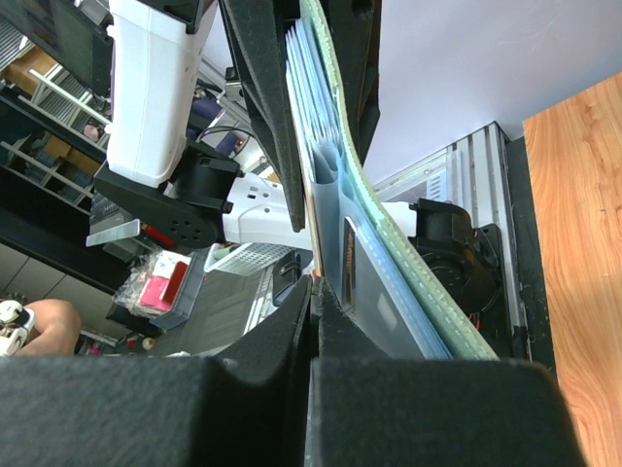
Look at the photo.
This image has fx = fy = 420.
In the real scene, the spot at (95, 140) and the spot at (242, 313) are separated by 2.48 m, point to point.
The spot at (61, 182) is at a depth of 4.32 m.
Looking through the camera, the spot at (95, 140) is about 4.04 m away.
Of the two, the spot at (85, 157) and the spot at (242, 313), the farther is the spot at (85, 157).
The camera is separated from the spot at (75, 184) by 4.35 m.
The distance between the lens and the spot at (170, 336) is 3.53 m.
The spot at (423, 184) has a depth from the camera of 0.71 m.
